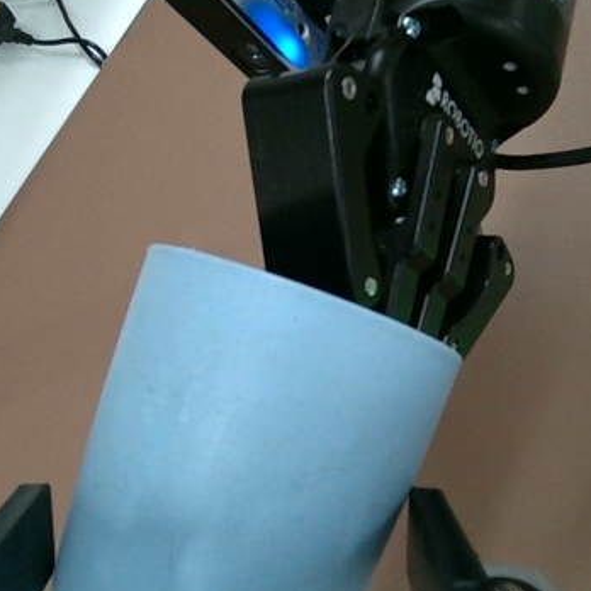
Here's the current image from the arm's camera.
Q: For alignment with the cup, how much vertical motion in the tool frame does the gripper need?
A: Roughly 3.1 centimeters up.
Q: How much lateral travel brings the tool tip in line with the cup?
A: Approximately 0.3 centimeters right.
